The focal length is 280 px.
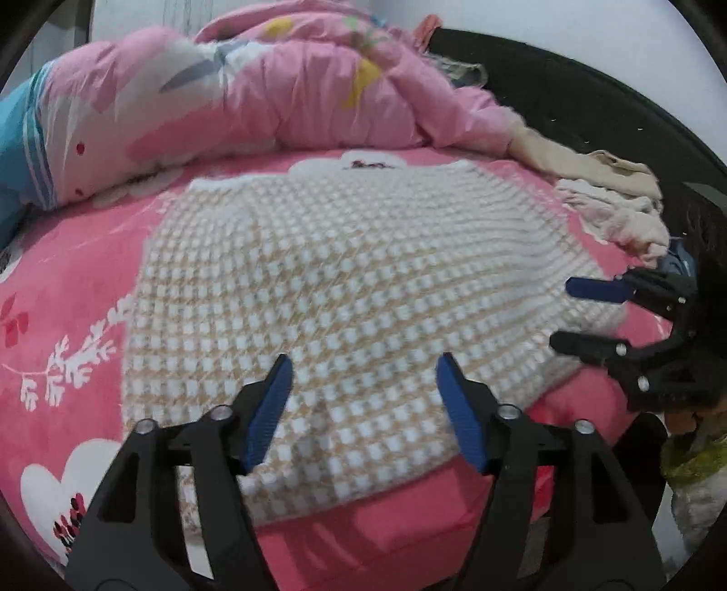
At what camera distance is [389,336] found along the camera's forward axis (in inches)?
6.42

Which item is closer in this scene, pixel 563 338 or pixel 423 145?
pixel 563 338

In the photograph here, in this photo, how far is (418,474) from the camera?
127mm

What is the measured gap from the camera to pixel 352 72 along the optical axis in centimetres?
35.2

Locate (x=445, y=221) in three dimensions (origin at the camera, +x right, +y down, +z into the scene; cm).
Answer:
(7.1, -6.0, 23.5)

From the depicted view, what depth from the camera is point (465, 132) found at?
0.454 meters

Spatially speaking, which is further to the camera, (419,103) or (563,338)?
(419,103)

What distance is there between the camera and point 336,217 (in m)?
0.212

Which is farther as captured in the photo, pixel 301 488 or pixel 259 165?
pixel 259 165

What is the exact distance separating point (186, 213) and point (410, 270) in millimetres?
190

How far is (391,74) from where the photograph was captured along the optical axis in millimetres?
391

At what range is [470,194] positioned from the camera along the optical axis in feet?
0.918

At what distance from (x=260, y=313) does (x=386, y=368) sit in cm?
8.4

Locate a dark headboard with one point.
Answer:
(568, 96)

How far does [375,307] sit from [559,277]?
19.8 cm

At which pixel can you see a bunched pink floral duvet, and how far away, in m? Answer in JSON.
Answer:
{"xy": [273, 91], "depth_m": 0.318}

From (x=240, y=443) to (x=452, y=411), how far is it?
73mm

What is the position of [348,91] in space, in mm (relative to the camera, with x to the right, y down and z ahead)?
(-27, -319, 367)

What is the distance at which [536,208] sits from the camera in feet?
0.957

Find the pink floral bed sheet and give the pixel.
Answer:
(68, 291)

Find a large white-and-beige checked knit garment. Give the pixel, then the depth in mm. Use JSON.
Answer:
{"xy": [346, 291], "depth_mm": 176}
